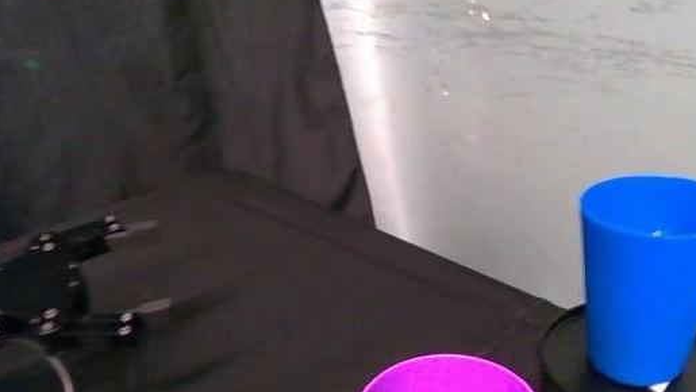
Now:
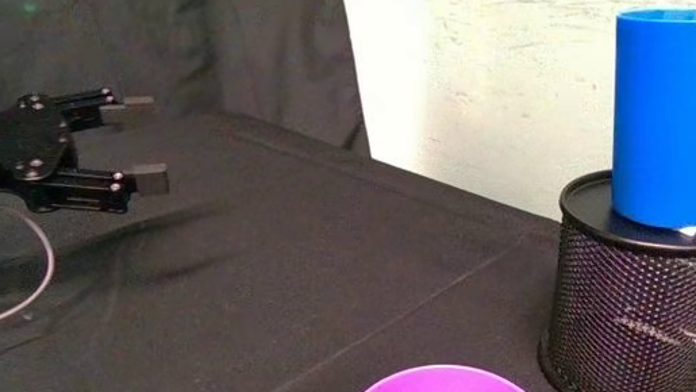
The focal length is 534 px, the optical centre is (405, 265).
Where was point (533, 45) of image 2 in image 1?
[522, 95]
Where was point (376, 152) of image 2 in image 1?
[375, 194]
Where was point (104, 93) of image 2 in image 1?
[109, 222]
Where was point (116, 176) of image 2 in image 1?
[125, 318]
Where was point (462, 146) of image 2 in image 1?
[460, 187]
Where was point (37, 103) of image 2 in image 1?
[47, 243]
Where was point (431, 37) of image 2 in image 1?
[423, 83]
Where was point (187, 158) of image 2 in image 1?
[191, 233]
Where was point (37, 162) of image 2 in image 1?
[51, 313]
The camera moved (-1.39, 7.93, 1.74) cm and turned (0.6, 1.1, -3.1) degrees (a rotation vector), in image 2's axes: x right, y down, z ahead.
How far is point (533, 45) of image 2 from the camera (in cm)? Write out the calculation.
In image 1: (522, 95)
Lens distortion: small
With the camera's turn undone = (522, 95) rotated by (-0.6, -1.1, 3.1) degrees = (520, 108)
Shift in y = 108 - 45 = 63 px
Pixels from centre = 108 - 265 = -157 px
Depth = (focal length * move down - pixels from centre * move ahead) / shift = (534 * 7.93 - (-157) * 1.74) / 63 = (4234.62 - (-273.18)) / 63 = 4507.8 / 63 = 71.6 cm
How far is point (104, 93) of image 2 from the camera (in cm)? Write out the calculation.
In image 1: (109, 222)
Lens distortion: small
With the camera's turn undone = (109, 222) rotated by (-0.6, -1.1, 3.1) degrees = (98, 211)
Shift in y = 211 - 93 = 118 px
Pixels from centre = 211 - 265 = -54 px
Depth = (focal length * move down - pixels from centre * move ahead) / shift = (534 * 7.93 - (-54) * 1.74) / 118 = (4234.62 - (-93.96)) / 118 = 4328.58 / 118 = 36.7 cm
